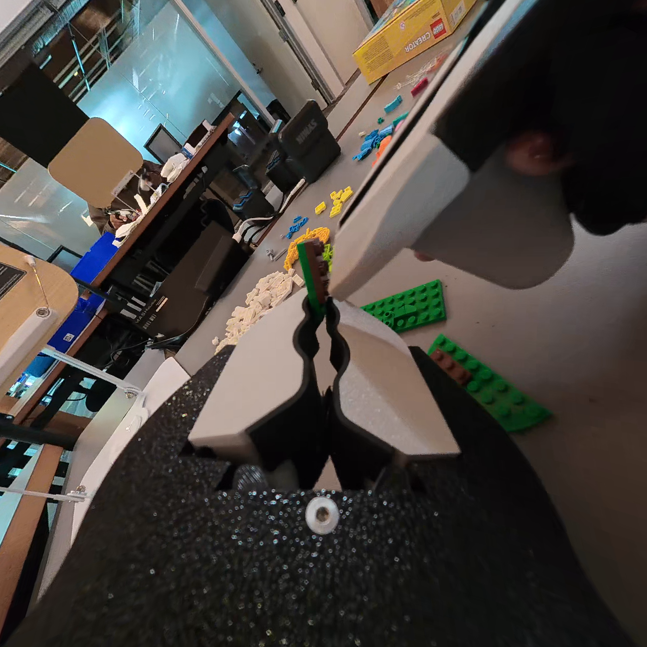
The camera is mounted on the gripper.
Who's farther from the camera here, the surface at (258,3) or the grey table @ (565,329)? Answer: surface at (258,3)
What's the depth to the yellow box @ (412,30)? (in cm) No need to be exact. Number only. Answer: 45
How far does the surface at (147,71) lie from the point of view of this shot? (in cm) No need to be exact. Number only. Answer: 293
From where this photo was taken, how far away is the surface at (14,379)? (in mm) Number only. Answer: 305
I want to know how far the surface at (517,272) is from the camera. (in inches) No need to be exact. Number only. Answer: 3
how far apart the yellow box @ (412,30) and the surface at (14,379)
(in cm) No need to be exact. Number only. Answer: 73
